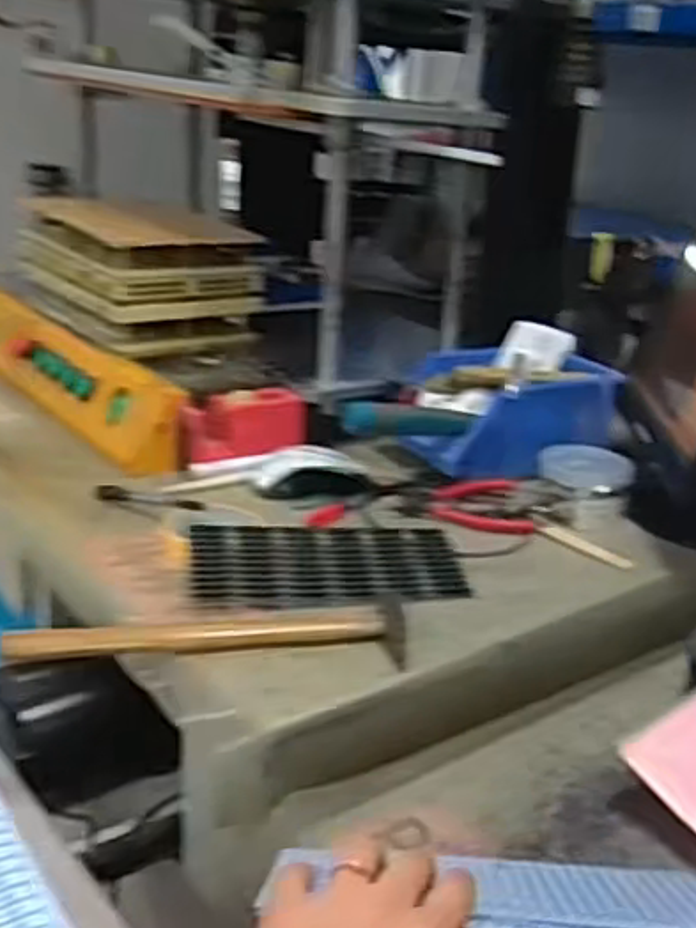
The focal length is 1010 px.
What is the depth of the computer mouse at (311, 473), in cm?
107.7
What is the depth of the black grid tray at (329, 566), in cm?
90.7
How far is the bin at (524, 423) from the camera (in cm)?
117.8
